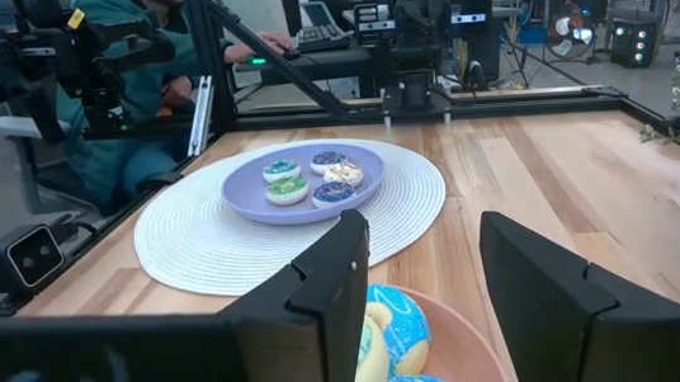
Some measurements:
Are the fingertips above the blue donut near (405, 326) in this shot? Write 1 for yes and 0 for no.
1
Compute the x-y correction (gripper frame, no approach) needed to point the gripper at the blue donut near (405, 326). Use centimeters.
right: 0.1, then down: 13.4
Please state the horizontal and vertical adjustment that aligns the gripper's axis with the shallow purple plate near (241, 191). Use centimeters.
left: 18.5, then down: 15.8
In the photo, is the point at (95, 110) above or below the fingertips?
above
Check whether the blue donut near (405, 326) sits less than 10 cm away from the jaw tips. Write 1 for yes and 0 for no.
0
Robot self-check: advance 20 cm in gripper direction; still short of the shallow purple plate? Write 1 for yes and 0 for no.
1
